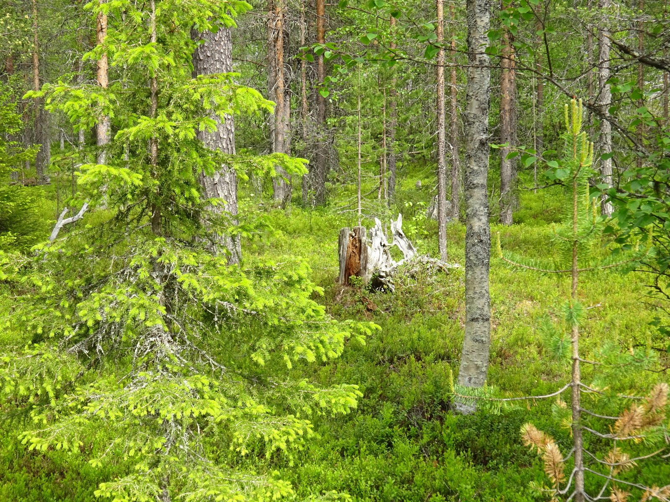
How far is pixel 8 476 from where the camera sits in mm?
4711

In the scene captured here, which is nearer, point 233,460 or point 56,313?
point 56,313

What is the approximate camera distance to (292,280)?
150 inches

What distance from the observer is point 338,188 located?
616 inches

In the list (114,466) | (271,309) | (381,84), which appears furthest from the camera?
(381,84)

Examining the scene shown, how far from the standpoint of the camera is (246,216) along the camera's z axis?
3.73 meters

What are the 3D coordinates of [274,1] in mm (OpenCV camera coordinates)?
(-2242, -9238, 15867)

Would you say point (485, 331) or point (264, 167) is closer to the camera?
point (264, 167)

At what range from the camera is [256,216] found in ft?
12.2

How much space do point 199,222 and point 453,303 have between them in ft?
22.3

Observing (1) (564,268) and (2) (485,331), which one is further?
(2) (485,331)

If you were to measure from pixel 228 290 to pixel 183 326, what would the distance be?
3.85 ft

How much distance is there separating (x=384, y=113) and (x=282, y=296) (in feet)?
39.6

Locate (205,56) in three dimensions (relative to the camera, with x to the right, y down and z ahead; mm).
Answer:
(-2160, -3259, 7160)

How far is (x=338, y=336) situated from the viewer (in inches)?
137

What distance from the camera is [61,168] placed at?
3.58 meters

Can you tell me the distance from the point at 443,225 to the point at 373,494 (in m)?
9.15

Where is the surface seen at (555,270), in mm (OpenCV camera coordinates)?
(1560, 138, 3037)

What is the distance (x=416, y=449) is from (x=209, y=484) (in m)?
2.93

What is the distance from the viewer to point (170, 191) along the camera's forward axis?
12.0ft

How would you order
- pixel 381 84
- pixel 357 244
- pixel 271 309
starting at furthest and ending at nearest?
pixel 381 84, pixel 357 244, pixel 271 309

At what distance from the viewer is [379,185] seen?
47.7 feet

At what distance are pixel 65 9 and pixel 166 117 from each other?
2069 centimetres
